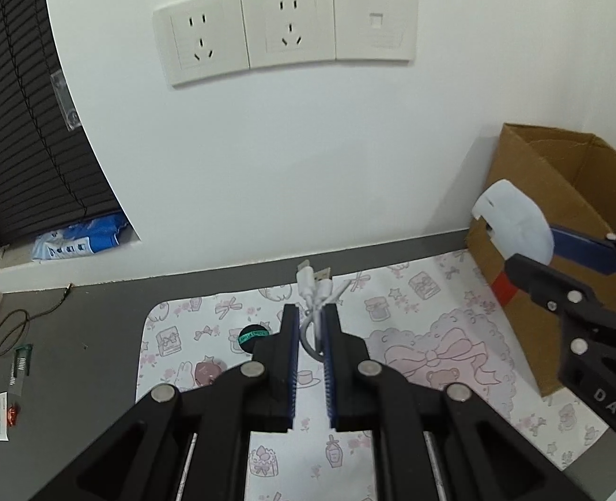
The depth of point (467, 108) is 11.7 in.
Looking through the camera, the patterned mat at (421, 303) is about 15.1 in away.
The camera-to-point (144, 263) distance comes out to 16.6 in.
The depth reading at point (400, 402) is 2.5 in.
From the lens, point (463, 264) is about 16.4 in away.
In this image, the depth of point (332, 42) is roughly 8.9 in.
